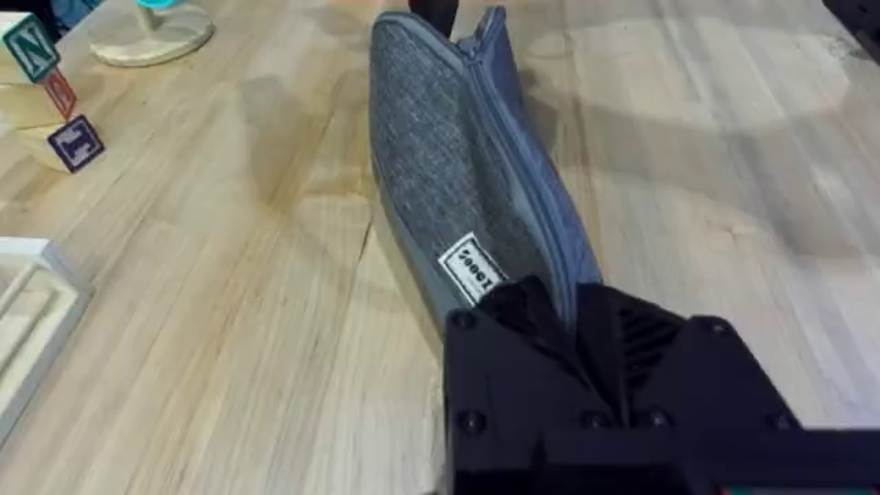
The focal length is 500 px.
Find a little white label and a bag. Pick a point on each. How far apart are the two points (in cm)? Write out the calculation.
Little white label: at (472, 268), depth ≈ 22.3 cm
Bag: at (484, 220), depth ≈ 22.5 cm
Offset across the image ≈ 2.2 cm
Depth offset = 22.5 − 22.3 = 0.2 cm
Total distance = √(offset across the image² + depth offset²) = √(2.2² + 0.2²) = 2.2 cm
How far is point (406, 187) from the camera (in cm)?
25.2
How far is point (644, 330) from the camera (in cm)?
13.8
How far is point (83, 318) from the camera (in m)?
0.26
